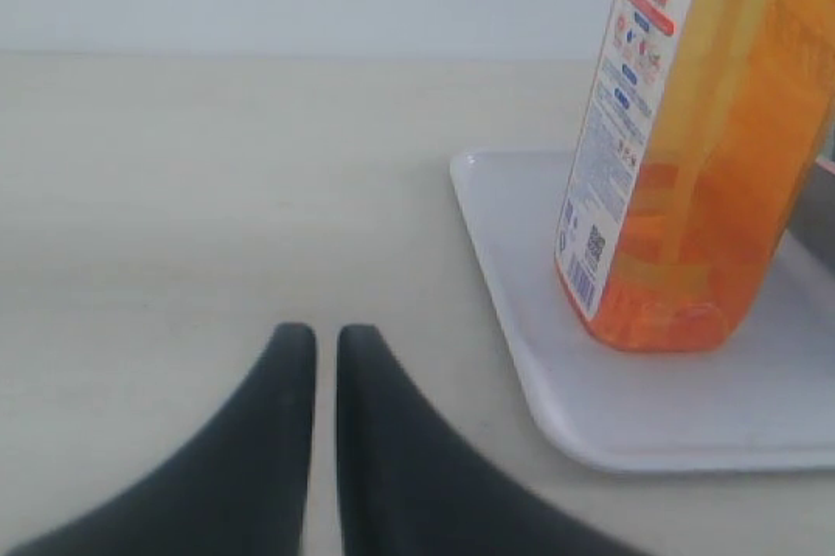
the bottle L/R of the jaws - right
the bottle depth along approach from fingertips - 20 cm
